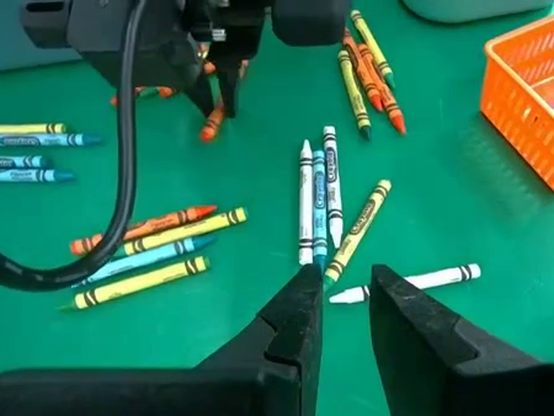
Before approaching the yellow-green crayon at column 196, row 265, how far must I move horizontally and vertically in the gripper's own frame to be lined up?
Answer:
To center the yellow-green crayon at column 196, row 265 on the tool axis, the gripper moves 8.4 centimetres left and 5.7 centimetres down.
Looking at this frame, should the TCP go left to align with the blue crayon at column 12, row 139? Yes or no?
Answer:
Yes.
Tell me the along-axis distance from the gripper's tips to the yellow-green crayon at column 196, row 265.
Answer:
The along-axis distance from the fingertips to the yellow-green crayon at column 196, row 265 works out to 12.3 centimetres.
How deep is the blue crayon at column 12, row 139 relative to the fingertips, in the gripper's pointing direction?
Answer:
The gripper's remaining advance to be level with the blue crayon at column 12, row 139 is 19.3 centimetres.
